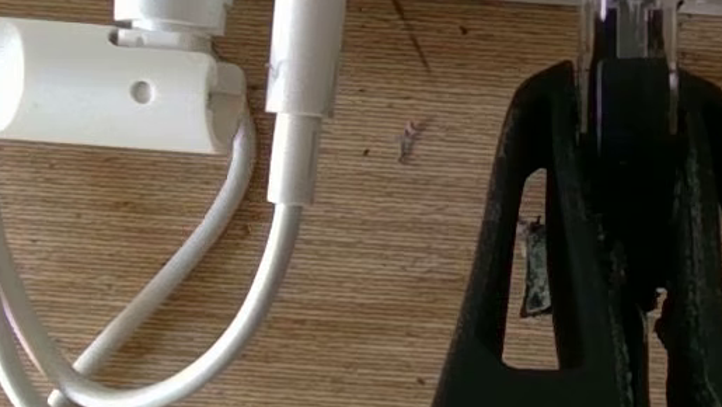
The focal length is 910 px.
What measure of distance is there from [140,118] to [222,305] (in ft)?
0.139

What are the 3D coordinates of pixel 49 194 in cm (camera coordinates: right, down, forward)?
(-4.9, -0.2, 16.4)

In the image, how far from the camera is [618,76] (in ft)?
0.364

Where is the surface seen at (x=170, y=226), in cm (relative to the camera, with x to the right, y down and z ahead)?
(-3.0, 0.4, 16.0)

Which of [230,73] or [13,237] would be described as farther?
[13,237]

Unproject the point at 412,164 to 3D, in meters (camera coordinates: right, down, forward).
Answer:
(0.009, -0.006, 0.153)

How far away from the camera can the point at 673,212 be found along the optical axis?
107mm

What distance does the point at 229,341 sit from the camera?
0.139m

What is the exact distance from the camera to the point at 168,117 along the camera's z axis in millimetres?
127

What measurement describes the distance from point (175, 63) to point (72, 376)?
52 millimetres

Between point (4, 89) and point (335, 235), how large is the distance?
53 mm

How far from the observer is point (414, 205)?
6.03 inches

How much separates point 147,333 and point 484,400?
0.093 metres

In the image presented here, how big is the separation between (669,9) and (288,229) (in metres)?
0.060

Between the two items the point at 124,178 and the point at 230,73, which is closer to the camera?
the point at 230,73

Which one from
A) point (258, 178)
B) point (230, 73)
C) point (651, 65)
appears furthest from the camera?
point (258, 178)

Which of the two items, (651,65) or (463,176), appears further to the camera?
(463,176)

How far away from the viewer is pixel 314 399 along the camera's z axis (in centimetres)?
15.7

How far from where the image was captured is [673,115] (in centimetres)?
11.0

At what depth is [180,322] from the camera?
0.528ft

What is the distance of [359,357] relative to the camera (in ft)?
0.511

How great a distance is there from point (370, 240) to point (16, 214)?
0.191ft

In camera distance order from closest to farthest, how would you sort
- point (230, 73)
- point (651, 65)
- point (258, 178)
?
point (651, 65), point (230, 73), point (258, 178)
